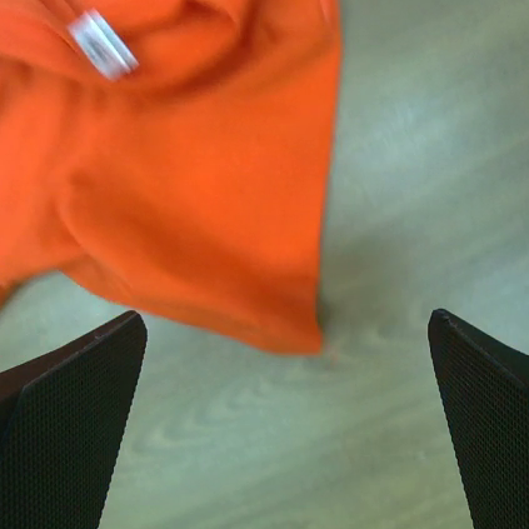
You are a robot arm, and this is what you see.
Input: Where's the orange cloth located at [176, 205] relative to the claw, left or right? Format: JSON
Output: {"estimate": "left"}
Input: Please report the distance between the fingertips and the white label. (Unit: inches) Format: JSON
Output: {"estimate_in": 6.7}
Input: How far away from the viewer does the orange cloth sit in inches? Format: JSON
Output: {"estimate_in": 9.9}
